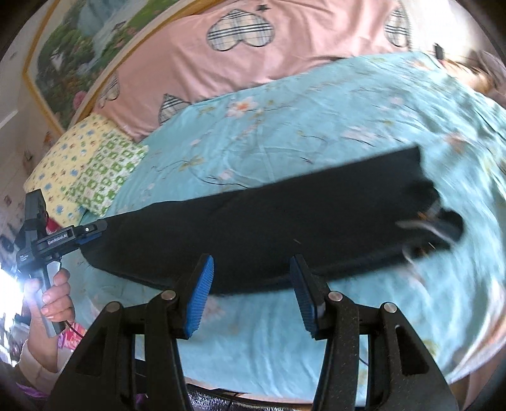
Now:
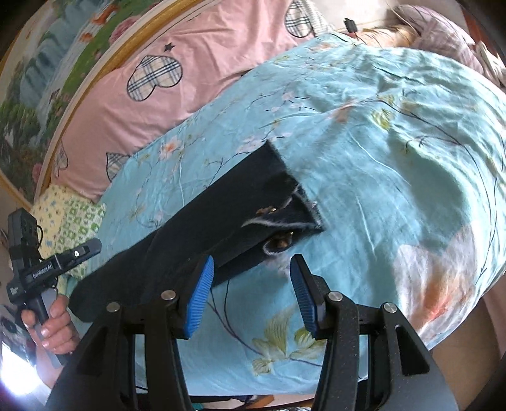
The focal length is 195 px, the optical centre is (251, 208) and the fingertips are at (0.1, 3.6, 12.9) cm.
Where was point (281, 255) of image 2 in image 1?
[416, 265]
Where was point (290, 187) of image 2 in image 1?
[430, 199]
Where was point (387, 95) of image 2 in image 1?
[492, 145]
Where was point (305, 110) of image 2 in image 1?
[417, 123]
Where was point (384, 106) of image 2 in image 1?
[489, 155]
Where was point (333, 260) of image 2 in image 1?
[454, 280]
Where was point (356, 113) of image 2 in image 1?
[471, 151]
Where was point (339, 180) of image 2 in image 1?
[458, 207]
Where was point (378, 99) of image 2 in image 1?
[485, 145]
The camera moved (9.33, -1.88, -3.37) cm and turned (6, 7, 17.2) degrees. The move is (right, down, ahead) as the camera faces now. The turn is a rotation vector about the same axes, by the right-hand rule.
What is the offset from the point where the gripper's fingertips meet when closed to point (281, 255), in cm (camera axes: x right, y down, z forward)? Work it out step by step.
Match in image 1: (416, 265)
Lens distortion: too large to triangulate
Depth ≈ 14.5 cm
Right of the camera = (x - centre x) * depth / focal length = (281 - 251) * 14.5 / 195 = 2.2 cm
Down from the camera = (y - centre y) * depth / focal length = (255 - 208) * 14.5 / 195 = 3.5 cm
Offset = (right, down, depth) - fingertips = (2.2, 3.5, 14.5) - (0.1, 3.6, 12.9) = (2.1, -0.1, 1.6) cm
Between the fingers? no
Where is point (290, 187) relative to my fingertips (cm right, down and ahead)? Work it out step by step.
Match in image 1: (430, 199)
Lens distortion: too large to triangulate
Depth ≈ 14.9 cm
Right of the camera = (x - centre x) * depth / focal length = (290 - 251) * 14.9 / 195 = 3.0 cm
Down from the camera = (y - centre y) * depth / focal length = (187 - 208) * 14.9 / 195 = -1.6 cm
Offset = (right, down, depth) - fingertips = (3.0, -1.6, 14.9) - (0.1, 3.6, 12.9) = (2.9, -5.2, 2.0) cm
Between the fingers? no
